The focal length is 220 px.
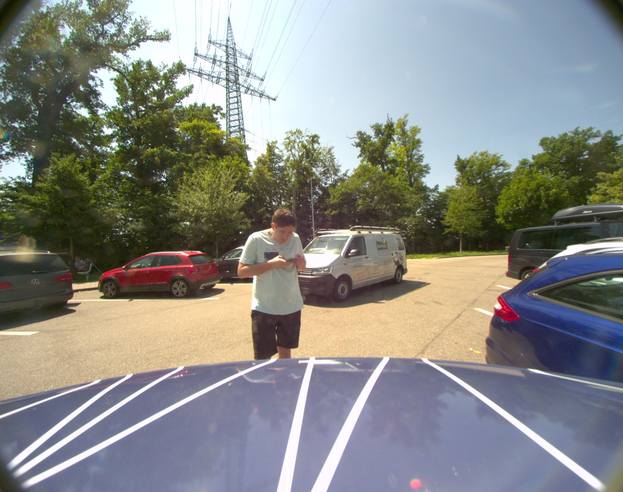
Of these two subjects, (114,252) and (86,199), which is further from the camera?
(114,252)

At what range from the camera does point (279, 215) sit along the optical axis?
24.0 m

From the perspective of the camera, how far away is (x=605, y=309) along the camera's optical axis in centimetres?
125

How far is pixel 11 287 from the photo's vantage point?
190 inches

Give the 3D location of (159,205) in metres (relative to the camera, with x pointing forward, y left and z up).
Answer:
(20.98, 14.65, 4.14)

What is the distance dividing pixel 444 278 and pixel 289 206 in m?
21.3

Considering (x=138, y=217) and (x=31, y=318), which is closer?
(x=31, y=318)

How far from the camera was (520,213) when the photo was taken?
24.7 meters

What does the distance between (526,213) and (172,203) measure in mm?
36806

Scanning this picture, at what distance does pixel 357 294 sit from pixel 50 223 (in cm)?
1520

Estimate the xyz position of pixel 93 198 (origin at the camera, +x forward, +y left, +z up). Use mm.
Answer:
(12495, 12536, 2834)

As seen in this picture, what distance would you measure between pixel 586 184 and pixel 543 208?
40.4 metres

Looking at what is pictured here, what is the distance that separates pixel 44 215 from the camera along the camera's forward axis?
1101 cm

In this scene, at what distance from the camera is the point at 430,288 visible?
25.6 feet

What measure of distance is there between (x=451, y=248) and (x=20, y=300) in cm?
4104

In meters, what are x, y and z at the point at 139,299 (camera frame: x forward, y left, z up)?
(7.49, 5.93, -1.75)

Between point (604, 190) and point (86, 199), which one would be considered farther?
point (604, 190)

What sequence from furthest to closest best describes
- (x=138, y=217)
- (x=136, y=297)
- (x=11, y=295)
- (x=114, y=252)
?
(x=138, y=217) → (x=114, y=252) → (x=136, y=297) → (x=11, y=295)

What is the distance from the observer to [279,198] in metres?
28.7

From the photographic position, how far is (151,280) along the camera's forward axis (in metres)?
6.90

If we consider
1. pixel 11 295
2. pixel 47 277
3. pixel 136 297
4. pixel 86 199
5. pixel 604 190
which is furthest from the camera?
pixel 604 190

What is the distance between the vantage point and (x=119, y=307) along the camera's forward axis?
21.4 feet

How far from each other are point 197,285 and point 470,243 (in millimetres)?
41647
